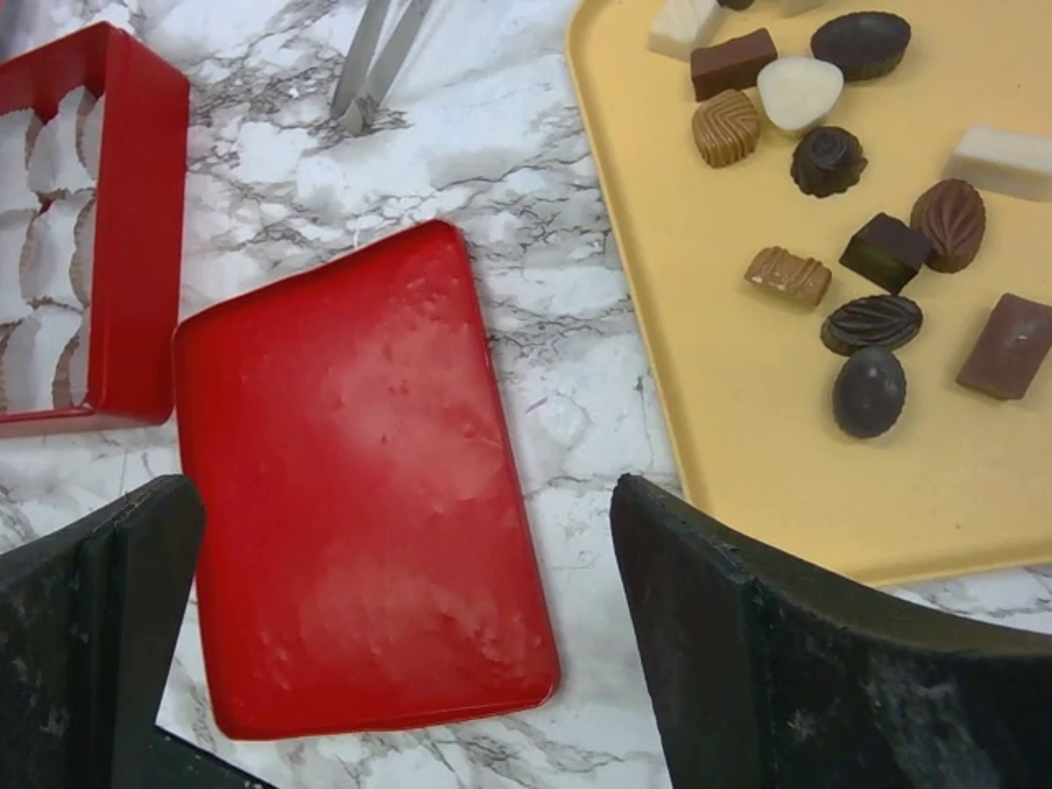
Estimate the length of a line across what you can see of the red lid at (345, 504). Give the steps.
Physical span ≈ 25.3 cm
Endpoints: (294, 277), (395, 726)
Span in the image = √((395 - 294)² + (726 - 277)²) = 460 px
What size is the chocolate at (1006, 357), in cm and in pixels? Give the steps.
Physical span ≈ 3.7 cm
Endpoints: (987, 393), (1036, 302)
Span in the image = √((1036 - 987)² + (393 - 302)²) = 103 px
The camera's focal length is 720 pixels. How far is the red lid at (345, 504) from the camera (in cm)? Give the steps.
Depth = focal length · physical span / span in the image = 720 · 25.3 / 460 = 39.6 cm
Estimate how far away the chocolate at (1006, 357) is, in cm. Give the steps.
Depth = focal length · physical span / span in the image = 720 · 3.7 / 103 = 25.9 cm
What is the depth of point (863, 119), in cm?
30.7
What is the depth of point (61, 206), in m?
0.508
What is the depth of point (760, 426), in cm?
30.7
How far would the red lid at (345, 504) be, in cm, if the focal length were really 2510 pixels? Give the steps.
Depth = focal length · physical span / span in the image = 2510 · 25.3 / 460 = 138.1 cm
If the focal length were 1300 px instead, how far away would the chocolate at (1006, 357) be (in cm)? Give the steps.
Depth = focal length · physical span / span in the image = 1300 · 3.7 / 103 = 46.7 cm
